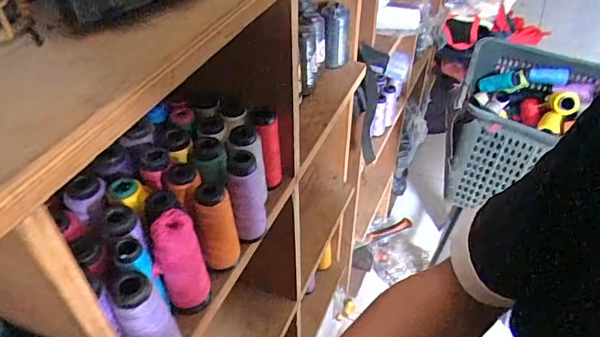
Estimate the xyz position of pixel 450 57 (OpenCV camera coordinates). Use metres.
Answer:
(0.628, -0.465, 1.946)

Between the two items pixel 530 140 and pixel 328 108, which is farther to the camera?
pixel 530 140

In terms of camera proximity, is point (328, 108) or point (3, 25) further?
point (328, 108)

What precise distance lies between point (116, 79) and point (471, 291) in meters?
0.30

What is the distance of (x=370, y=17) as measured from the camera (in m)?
0.89

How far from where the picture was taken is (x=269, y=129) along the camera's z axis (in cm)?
57.1

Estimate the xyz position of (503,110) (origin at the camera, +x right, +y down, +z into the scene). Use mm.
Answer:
(576, -163, 1316)

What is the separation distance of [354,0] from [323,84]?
17.8 centimetres

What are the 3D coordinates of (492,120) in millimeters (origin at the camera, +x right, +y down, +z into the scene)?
(449, -113, 1083)

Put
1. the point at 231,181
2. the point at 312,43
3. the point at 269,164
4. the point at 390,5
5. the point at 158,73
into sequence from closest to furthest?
1. the point at 158,73
2. the point at 231,181
3. the point at 269,164
4. the point at 312,43
5. the point at 390,5

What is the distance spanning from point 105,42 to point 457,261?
31.3 cm

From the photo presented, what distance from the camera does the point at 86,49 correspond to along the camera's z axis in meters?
0.32

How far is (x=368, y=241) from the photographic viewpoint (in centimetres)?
164.7

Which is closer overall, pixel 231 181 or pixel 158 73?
pixel 158 73

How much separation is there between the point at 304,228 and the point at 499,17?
141.8 centimetres

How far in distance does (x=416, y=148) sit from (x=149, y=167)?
127.1cm

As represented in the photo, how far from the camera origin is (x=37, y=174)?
0.24 m

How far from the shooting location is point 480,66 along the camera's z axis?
1.28 metres

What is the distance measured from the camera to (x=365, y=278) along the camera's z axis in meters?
1.61

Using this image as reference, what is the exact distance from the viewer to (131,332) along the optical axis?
0.39 metres

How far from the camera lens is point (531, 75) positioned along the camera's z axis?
131.3 centimetres

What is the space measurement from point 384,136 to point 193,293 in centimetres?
86.4

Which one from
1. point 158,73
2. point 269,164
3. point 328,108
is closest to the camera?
point 158,73
